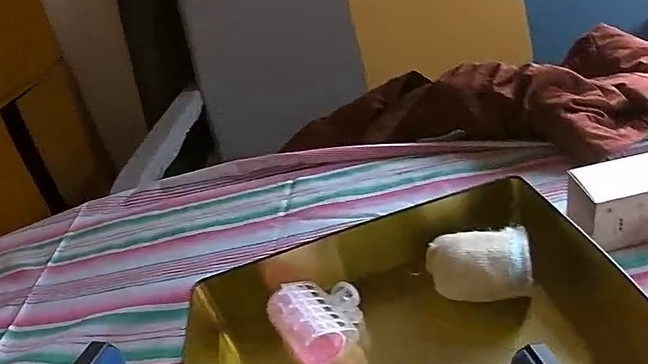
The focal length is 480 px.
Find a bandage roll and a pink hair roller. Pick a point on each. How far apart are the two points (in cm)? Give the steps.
Bandage roll: at (478, 262), depth ≈ 31.3 cm
Pink hair roller: at (313, 325), depth ≈ 31.8 cm
Gap across the image ≈ 12.0 cm
Depth gap = 31.8 - 31.3 = 0.5 cm
Straight-line distance = √(gap across the image² + depth gap²) = √(12.0² + 0.5²) = 12.0 cm
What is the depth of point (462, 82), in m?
0.519
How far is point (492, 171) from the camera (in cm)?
46.9
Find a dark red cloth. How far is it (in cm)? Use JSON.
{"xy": [537, 102], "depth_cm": 45.1}
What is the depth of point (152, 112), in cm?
119.5
